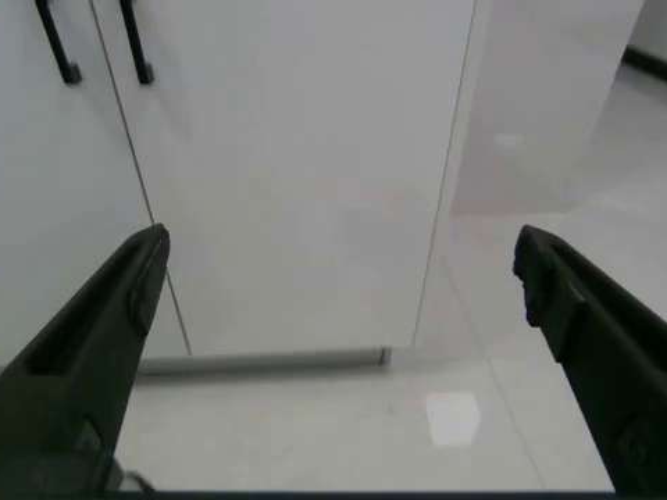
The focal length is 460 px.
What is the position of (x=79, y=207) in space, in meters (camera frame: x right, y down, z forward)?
(-0.330, -0.055, 0.569)

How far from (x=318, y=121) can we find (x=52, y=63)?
0.29 m

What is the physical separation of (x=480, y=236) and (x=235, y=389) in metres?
0.71

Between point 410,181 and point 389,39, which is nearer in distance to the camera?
point 389,39

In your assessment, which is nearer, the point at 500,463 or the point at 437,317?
the point at 500,463

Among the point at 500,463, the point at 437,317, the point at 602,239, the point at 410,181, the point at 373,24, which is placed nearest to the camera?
the point at 373,24

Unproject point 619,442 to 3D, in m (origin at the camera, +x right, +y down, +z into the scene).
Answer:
(0.051, 0.034, 0.082)

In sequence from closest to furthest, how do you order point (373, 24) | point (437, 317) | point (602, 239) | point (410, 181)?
point (373, 24), point (410, 181), point (437, 317), point (602, 239)

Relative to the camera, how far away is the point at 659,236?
1.21 m

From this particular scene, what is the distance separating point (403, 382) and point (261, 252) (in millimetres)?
393

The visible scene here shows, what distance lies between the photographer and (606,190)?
4.520 ft

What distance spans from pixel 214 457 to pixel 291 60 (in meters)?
0.62

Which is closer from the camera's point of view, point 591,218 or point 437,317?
point 437,317

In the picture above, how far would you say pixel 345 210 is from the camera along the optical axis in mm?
600

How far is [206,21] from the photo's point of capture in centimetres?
44.9

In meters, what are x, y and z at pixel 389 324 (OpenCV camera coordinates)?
(0.089, 0.122, 0.745)

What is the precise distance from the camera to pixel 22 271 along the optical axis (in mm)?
626

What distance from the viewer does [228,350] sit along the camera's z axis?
0.77 metres

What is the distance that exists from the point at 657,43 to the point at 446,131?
6.865 feet

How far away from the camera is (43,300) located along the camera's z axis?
26.16 inches

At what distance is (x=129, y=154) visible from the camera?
20.90 inches

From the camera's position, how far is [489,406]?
2.629 ft

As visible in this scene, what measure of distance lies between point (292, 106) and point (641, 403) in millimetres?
482
